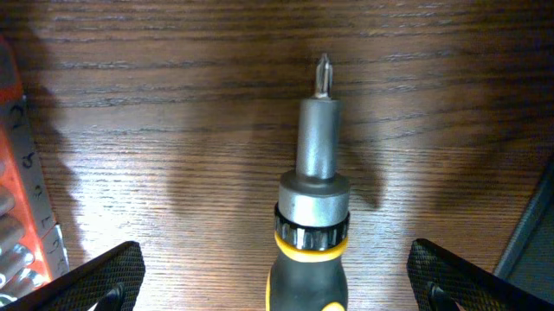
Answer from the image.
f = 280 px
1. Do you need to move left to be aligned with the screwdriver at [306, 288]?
No.
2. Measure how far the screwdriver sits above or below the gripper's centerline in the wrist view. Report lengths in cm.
Down by 0.5 centimetres.
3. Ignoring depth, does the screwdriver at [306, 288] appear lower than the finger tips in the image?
Yes.
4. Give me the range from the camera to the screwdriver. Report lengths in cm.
8.9 centimetres.
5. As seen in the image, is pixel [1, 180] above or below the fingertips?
Above.
